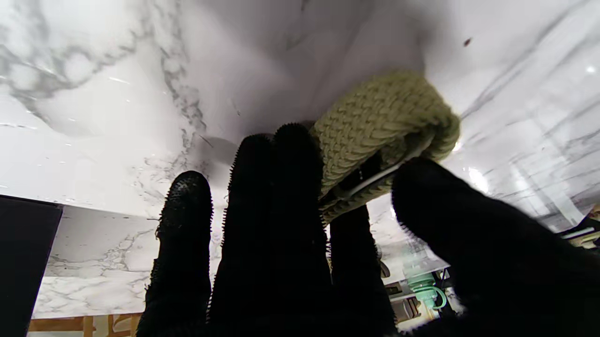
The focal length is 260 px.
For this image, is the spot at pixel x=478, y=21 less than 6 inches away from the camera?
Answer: Yes.
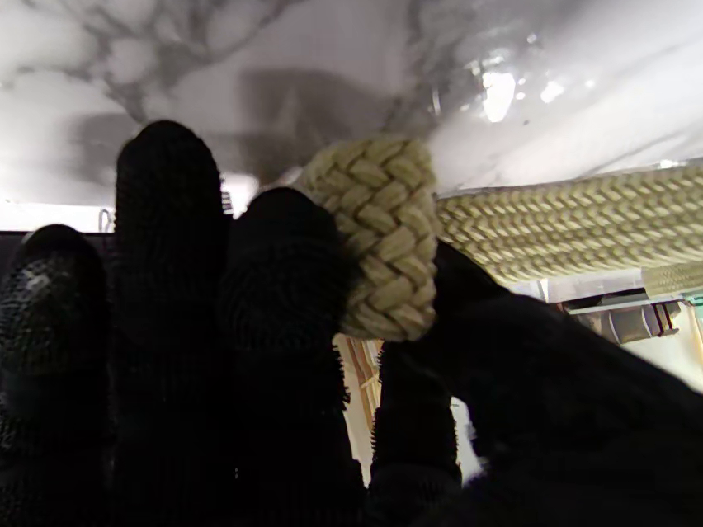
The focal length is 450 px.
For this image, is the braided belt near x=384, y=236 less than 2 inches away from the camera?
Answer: No.
